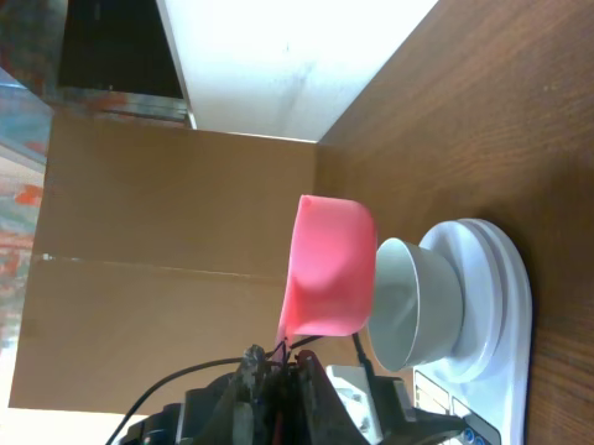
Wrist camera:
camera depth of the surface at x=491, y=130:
15 inches
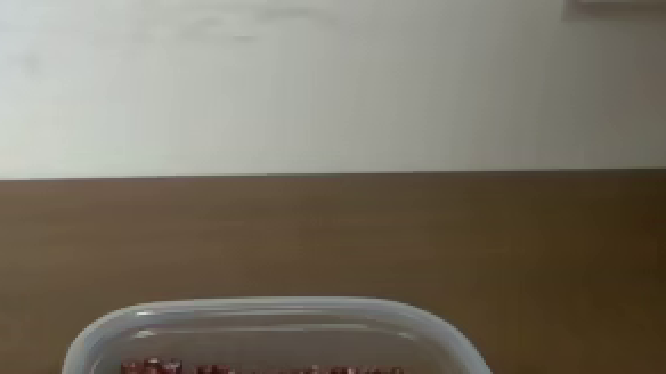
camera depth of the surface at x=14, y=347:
15 inches
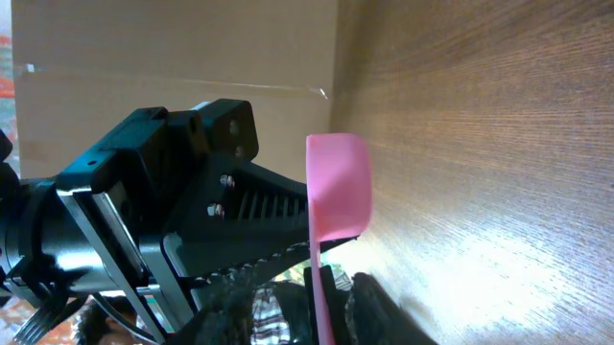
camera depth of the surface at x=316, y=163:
5 inches
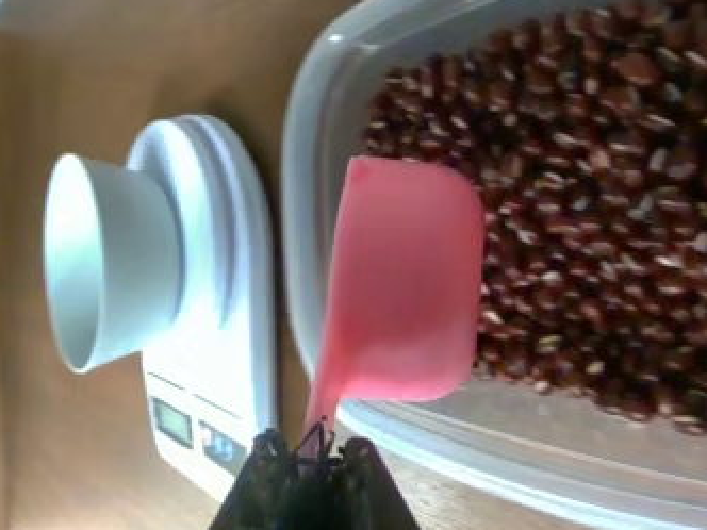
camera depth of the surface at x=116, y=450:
24 inches
